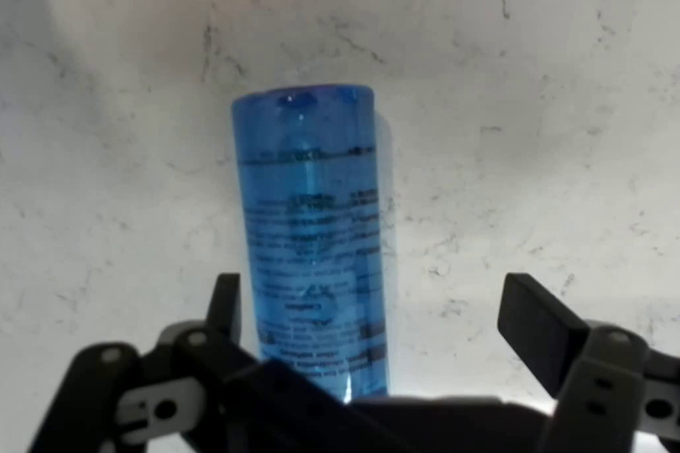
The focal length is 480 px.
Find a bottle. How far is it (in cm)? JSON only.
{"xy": [302, 125], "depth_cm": 14.1}
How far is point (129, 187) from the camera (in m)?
0.197
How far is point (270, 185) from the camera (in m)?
0.146
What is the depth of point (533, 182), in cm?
17.8
